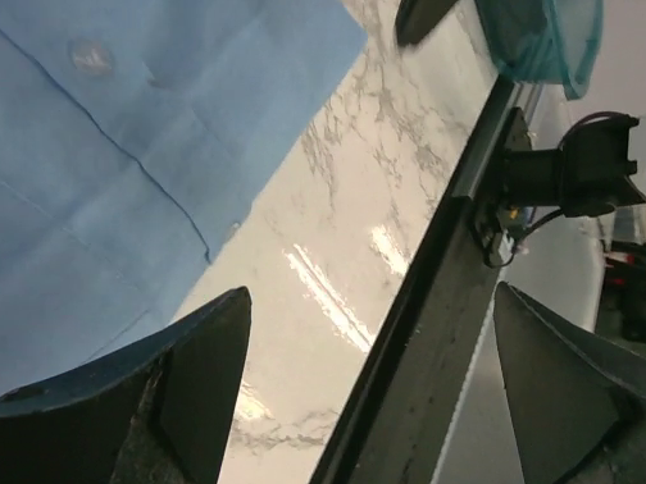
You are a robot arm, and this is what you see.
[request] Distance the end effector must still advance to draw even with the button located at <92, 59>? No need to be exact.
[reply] Approx. 10 centimeters.
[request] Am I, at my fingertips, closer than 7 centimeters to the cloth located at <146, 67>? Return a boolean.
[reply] False
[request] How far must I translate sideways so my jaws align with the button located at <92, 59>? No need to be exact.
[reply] That's 11 centimeters to the left.
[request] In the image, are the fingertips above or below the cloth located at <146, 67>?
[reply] In the image, the fingertips are below the cloth located at <146, 67>.
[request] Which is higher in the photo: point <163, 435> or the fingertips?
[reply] In the photo, the fingertips appear higher than point <163, 435>.
